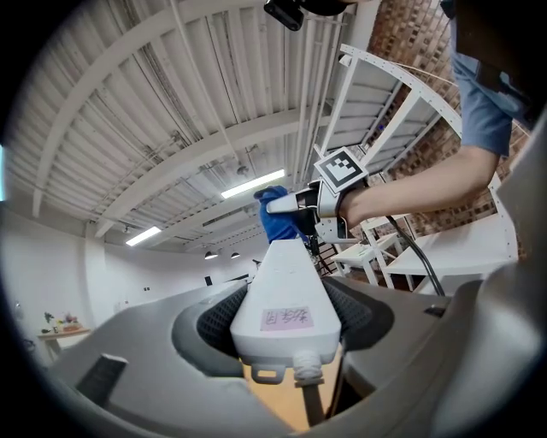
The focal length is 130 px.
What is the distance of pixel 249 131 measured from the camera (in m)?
1.47

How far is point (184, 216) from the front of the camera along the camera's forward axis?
2773 millimetres

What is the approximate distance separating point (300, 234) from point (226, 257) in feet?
15.84

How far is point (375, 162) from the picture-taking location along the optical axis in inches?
33.40

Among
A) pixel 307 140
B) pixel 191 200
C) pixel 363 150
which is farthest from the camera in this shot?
pixel 191 200

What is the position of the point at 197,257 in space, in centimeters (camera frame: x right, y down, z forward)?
(-313.9, 152.6, 420.3)

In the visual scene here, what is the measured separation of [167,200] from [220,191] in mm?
1137

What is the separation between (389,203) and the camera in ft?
0.53

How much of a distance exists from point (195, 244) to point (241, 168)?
3.55 metres

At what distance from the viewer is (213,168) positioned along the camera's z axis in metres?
2.05

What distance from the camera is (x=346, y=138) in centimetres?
108.1

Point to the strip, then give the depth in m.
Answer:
(285, 295), 0.075 m

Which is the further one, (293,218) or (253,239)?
(253,239)

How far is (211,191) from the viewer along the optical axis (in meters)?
2.54

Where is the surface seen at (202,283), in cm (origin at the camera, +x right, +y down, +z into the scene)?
(-277.4, 237.0, 381.9)

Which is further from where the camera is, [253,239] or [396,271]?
[253,239]

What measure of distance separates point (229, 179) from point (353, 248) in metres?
2.54

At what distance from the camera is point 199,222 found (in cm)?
292.4
